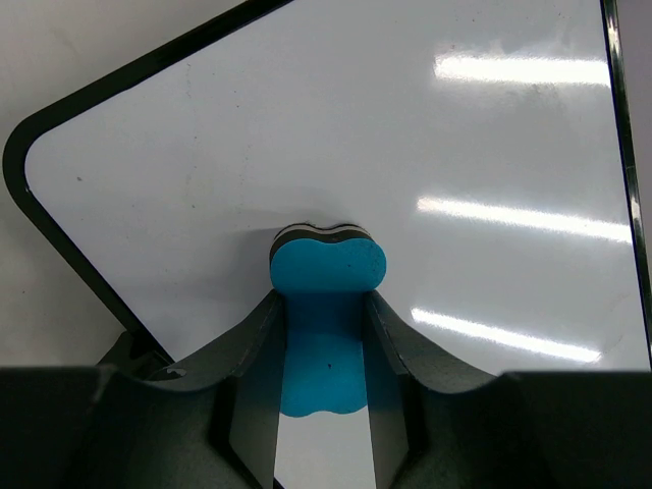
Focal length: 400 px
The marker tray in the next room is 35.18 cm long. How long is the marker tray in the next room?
35.18 cm
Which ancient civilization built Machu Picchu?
The Inca
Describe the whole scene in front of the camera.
Two dark gripper fingers are on either side of a blue eraser with wavy ends, which is against a glossy white board with a black frame. Three bright streaks of light reflect off the right side of the board. A pale grey surface is visible beyond the frame.
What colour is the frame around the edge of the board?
Black
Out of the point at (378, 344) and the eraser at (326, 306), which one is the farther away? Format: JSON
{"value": "eraser at (326, 306)"}
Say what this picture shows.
A gripper with dark fingers is holding a blue eraser at a white board with a black border.
